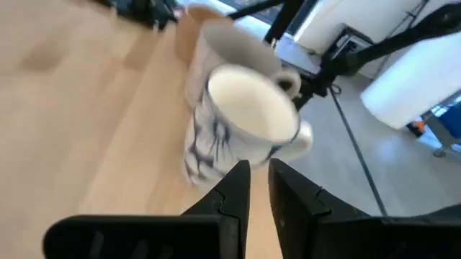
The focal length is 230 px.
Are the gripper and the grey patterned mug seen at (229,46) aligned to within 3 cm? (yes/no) no
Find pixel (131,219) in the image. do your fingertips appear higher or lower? higher
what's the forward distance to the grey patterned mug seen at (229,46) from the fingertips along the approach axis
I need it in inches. 9.1 in
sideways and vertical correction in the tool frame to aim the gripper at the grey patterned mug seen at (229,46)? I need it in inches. 0.6 in to the left and 2.2 in up
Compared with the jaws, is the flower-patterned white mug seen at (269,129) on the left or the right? right
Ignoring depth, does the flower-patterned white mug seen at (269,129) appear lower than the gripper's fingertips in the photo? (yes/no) no
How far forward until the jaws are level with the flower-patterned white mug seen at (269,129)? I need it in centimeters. 9.4 cm
